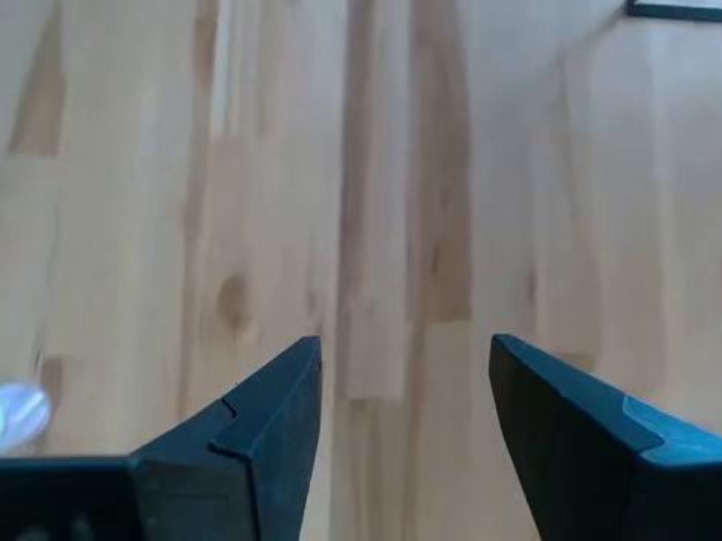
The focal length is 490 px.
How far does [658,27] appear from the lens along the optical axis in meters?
0.350

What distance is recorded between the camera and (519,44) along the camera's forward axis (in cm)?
34.1

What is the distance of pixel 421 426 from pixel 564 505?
233 mm

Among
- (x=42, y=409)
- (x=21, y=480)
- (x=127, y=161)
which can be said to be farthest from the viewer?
(x=127, y=161)

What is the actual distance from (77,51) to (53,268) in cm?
14.4

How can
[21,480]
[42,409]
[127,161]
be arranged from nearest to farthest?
[21,480]
[42,409]
[127,161]

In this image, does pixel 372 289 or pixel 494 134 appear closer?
pixel 372 289

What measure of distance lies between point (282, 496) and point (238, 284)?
0.797 feet

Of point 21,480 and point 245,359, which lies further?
point 245,359

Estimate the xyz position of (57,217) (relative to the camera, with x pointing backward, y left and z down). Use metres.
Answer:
(-0.304, 0.189, -0.033)

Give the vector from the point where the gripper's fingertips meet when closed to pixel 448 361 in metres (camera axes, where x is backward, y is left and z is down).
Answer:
(-0.198, -0.044, 0.039)

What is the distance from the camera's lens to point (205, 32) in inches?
12.88

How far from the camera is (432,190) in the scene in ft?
1.057

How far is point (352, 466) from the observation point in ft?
0.966

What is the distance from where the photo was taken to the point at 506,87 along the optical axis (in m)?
0.336

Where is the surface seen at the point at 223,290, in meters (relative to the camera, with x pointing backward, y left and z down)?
(-0.304, 0.086, 0.013)

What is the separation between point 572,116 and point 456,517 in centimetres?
27.7

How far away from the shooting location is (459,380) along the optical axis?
306mm

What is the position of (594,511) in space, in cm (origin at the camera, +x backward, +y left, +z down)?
(-6.7, -3.3, 3.4)

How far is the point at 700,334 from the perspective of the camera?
320mm

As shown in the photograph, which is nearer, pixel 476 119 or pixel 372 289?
pixel 372 289

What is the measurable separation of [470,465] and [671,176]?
0.793 ft

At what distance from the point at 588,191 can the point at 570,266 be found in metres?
0.055

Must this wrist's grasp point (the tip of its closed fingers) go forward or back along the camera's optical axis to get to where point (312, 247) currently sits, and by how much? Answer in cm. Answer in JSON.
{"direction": "forward", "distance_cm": 20.3}

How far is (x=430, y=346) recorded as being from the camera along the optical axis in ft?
1.009

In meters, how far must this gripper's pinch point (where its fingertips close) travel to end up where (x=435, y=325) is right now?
0.204

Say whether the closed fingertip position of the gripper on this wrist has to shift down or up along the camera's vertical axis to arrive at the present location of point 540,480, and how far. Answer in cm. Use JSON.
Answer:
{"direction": "down", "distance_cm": 1.7}
